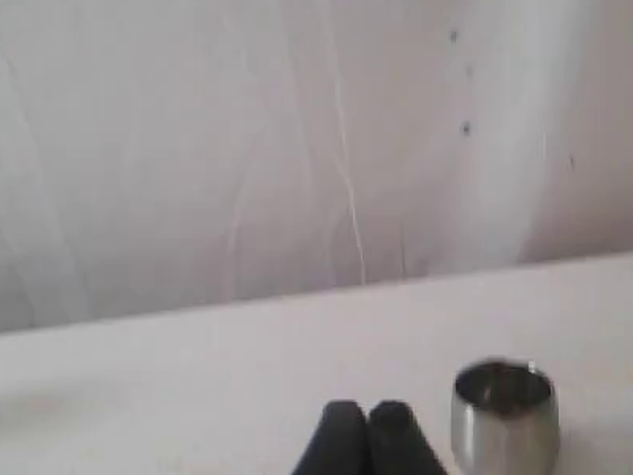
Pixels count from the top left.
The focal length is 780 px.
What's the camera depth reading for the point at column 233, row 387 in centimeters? 68.0
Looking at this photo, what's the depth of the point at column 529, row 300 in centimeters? 75.6
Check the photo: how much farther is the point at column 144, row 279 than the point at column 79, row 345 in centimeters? 12.6
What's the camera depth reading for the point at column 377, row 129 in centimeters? 83.4
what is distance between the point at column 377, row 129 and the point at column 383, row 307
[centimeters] 19.6
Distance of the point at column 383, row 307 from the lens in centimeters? 77.5
